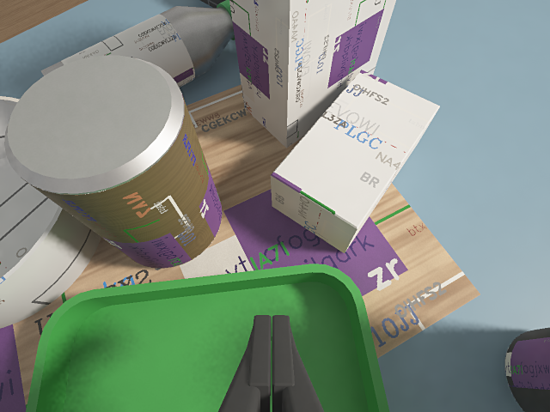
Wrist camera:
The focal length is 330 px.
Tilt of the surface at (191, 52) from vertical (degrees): 22
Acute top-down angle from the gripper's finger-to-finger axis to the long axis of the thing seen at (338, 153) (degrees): 54
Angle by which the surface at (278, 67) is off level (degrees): 90
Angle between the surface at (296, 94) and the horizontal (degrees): 90
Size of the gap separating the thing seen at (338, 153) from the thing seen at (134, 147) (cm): 3.6
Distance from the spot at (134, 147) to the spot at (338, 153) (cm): 12.1
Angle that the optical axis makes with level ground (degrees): 64
